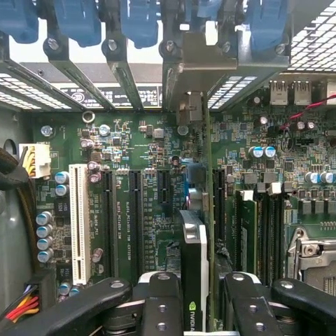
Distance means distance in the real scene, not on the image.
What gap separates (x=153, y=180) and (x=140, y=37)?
13.1 centimetres

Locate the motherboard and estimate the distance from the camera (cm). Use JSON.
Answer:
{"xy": [135, 148], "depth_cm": 20.9}

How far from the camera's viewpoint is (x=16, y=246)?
0.194m

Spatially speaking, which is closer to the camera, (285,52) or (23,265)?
(285,52)

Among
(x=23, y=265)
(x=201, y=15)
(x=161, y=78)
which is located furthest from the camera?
(x=23, y=265)

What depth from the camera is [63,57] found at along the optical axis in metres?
0.100

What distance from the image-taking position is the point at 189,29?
9.9 centimetres

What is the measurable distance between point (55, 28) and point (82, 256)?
15.2 centimetres

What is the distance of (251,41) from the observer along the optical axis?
97 mm

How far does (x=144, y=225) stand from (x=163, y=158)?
2.10 inches

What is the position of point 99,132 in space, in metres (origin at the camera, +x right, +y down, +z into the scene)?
(-0.050, -0.026, 0.208)

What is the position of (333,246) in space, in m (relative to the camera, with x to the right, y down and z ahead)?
(0.133, 0.063, 0.212)

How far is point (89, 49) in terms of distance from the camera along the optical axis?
0.101m

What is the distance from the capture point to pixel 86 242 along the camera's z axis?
0.203 m

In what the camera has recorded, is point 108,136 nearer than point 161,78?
No

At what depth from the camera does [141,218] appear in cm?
20.9

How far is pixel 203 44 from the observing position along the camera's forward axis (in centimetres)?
10.0

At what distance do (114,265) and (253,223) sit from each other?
10.9cm

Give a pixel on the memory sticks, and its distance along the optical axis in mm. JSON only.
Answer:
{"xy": [243, 232], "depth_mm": 198}
